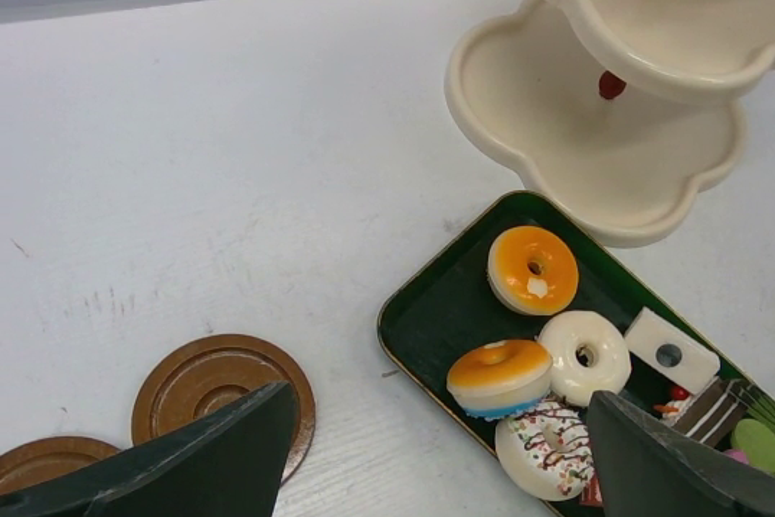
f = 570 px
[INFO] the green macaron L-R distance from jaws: Right: 221 mm.
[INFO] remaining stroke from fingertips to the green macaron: 127 mm.
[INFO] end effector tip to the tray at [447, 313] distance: 268 mm.
